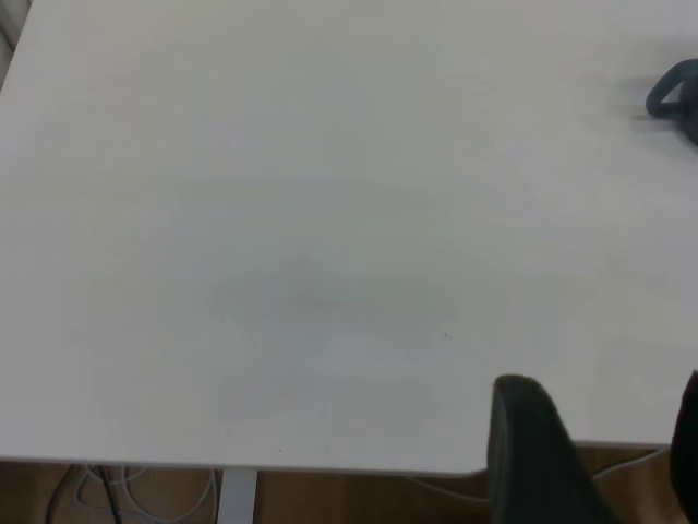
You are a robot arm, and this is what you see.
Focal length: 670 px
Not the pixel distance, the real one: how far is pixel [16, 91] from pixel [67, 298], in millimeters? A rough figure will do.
212 millimetres
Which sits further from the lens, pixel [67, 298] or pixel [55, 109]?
pixel [55, 109]
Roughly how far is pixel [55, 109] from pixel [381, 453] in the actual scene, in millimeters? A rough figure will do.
397 millimetres
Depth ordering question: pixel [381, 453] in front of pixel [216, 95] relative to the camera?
yes
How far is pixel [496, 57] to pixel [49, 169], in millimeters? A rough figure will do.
395 millimetres
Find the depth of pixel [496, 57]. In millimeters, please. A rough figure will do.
606 millimetres
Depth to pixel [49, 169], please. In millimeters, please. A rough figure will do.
546 millimetres
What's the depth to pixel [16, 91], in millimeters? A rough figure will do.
582 millimetres
